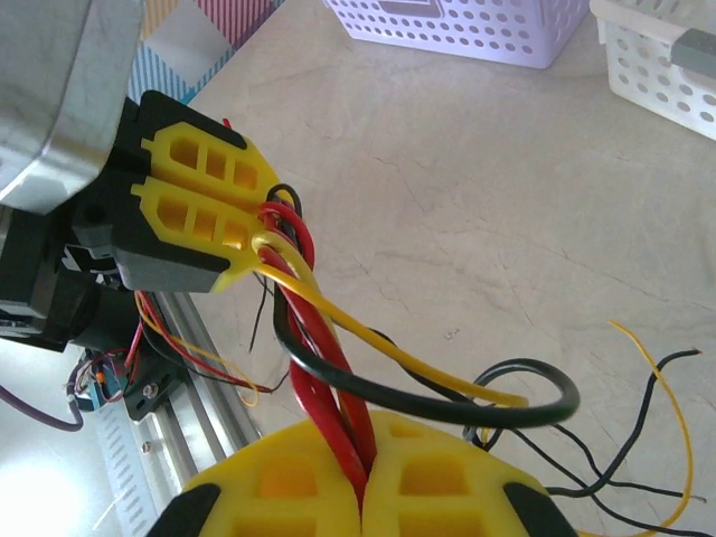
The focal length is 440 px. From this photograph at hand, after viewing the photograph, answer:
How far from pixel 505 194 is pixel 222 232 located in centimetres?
24.1

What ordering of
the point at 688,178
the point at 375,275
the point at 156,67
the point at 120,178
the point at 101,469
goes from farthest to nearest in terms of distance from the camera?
the point at 156,67 → the point at 101,469 → the point at 375,275 → the point at 688,178 → the point at 120,178

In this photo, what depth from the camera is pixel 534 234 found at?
305mm

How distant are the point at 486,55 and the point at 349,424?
0.390 meters

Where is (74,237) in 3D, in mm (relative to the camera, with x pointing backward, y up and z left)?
(-138, 10, 88)

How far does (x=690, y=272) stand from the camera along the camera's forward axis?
25.2 centimetres

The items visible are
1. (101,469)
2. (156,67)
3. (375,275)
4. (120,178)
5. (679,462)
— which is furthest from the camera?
(156,67)

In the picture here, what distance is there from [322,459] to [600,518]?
22.9cm

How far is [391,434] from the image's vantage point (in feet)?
0.263

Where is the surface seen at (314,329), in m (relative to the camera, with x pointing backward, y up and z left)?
(-0.072, -0.010, 0.006)

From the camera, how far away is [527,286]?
293 mm

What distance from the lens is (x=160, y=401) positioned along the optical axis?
405 mm

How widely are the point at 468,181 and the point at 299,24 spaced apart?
1.190ft

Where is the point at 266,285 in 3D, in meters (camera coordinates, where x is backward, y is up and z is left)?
(-0.398, -0.014, 0.078)

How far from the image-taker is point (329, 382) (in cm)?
6.5

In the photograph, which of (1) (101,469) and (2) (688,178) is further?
(1) (101,469)

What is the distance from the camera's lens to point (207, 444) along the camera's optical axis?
14.33 inches

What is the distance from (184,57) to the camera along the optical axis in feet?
2.051

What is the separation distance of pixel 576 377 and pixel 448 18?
295 mm

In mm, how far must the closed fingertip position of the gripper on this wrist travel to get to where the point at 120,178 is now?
105

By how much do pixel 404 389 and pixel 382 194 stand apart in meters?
0.169

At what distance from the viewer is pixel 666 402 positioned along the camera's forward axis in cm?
23.4

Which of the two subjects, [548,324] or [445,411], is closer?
[445,411]

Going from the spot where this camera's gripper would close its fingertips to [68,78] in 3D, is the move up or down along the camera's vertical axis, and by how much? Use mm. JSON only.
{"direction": "up", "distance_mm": 68}

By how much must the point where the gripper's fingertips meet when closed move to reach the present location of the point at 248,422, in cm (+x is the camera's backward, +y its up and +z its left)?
(-26.2, -8.8, 8.6)

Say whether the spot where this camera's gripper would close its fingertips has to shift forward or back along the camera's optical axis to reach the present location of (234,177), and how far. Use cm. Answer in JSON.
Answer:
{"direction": "forward", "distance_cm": 7.1}
